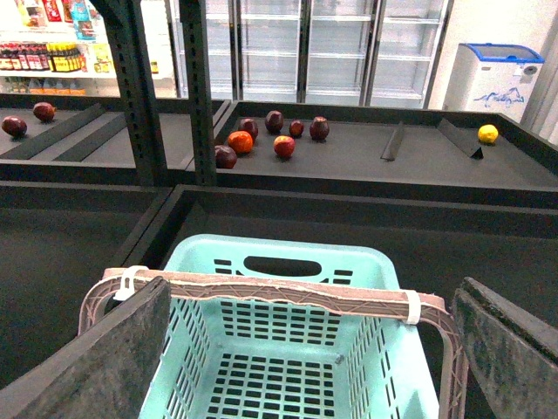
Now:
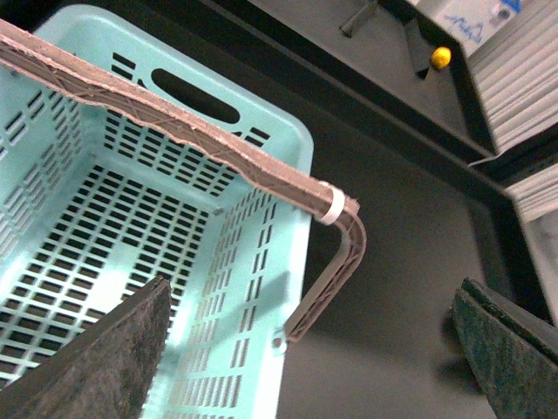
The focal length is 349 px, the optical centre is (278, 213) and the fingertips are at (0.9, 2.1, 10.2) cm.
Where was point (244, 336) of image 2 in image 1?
out of view
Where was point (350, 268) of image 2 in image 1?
[463, 360]
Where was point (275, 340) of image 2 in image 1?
out of view
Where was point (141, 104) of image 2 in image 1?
[239, 286]
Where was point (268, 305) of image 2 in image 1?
out of view
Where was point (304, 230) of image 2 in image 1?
[415, 341]
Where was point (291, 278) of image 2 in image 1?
[420, 395]
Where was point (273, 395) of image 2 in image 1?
out of view
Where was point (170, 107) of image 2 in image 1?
[258, 280]
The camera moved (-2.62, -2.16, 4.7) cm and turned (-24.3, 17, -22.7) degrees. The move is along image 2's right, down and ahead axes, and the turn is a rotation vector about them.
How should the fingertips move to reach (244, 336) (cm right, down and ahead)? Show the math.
In image 1: out of view, so can't triangulate
Depth ≈ 31.5 cm
Right of the camera = (x - centre x) * depth / focal length = (244 - 278) * 31.5 / 349 = -3.1 cm
Down from the camera = (y - centre y) * depth / focal length = (336 - 213) * 31.5 / 349 = 11.1 cm
Offset = (right, down, depth) - fingertips = (-3.1, 11.1, 31.5) - (0.9, 2.1, 10.2) = (-4.0, 9.0, 21.3) cm
Between the fingers? no
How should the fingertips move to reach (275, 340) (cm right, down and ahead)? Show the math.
In image 1: out of view, so can't triangulate
Depth ≈ 28.0 cm
Right of the camera = (x - centre x) * depth / focal length = (275 - 278) * 28.0 / 349 = -0.2 cm
Down from the camera = (y - centre y) * depth / focal length = (340 - 213) * 28.0 / 349 = 10.2 cm
Offset = (right, down, depth) - fingertips = (-0.2, 10.2, 28.0) - (0.9, 2.1, 10.2) = (-1.1, 8.1, 17.8) cm
Between the fingers? no
